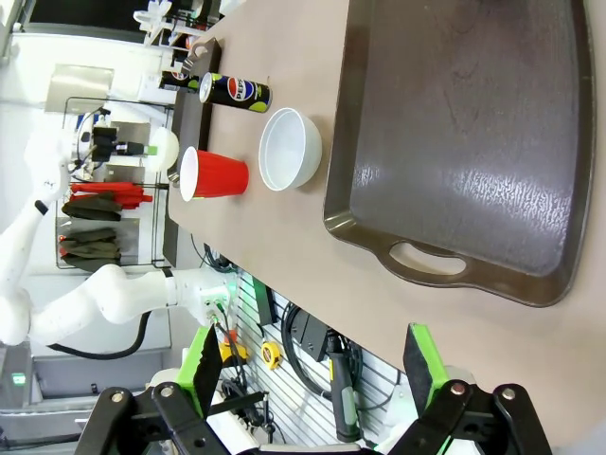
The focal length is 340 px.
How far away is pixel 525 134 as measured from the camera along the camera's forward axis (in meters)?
0.238

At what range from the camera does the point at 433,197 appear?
12.48 inches

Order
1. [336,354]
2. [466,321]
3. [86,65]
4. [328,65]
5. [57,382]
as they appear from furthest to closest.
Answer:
[57,382], [86,65], [336,354], [328,65], [466,321]

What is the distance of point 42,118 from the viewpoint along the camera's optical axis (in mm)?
2683

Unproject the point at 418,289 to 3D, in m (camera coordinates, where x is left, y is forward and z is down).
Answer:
(-0.113, 0.335, 0.055)

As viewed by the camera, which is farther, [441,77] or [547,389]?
[441,77]

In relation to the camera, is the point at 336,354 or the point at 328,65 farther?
the point at 336,354

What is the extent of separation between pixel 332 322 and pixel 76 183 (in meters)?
3.558

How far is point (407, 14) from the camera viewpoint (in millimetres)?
323

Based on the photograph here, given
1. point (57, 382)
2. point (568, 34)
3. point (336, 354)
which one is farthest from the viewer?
point (57, 382)

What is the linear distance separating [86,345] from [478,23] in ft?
15.660

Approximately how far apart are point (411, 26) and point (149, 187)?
12.288 feet

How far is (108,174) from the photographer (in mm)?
3242

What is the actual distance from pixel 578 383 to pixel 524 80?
257mm

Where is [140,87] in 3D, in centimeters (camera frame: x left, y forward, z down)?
(180.3, 317.5, -159.1)

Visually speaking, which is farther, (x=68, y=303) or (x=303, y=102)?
(x=68, y=303)

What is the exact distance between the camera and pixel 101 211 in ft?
10.543

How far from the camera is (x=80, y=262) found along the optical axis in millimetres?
3184

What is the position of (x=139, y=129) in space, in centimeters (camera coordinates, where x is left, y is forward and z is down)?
(184.7, 335.1, -116.3)

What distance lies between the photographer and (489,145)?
266mm

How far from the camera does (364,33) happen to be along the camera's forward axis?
371 millimetres

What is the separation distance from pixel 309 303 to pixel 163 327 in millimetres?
4309

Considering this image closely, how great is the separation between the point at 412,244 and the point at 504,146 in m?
0.134
